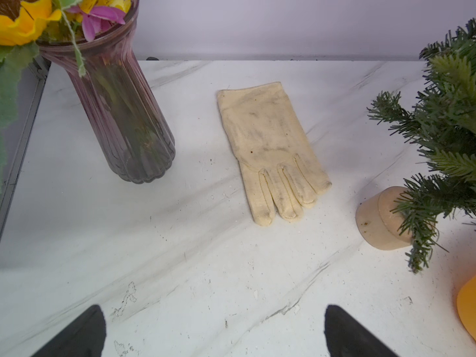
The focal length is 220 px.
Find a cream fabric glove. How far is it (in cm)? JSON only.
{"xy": [272, 149], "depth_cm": 37.1}
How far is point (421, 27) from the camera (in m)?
0.452
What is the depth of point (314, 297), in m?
0.298
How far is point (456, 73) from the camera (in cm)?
14.6
